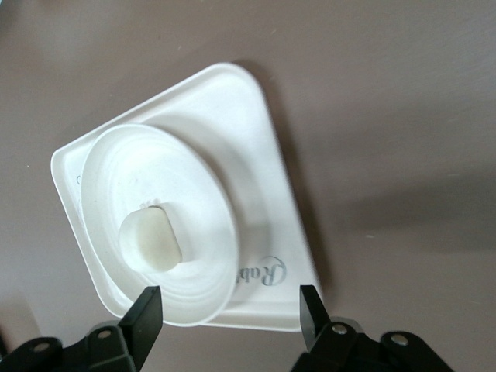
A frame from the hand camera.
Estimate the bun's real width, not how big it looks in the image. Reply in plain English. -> Around 52 mm, I'd say.
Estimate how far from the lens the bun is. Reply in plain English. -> I'd say 285 mm.
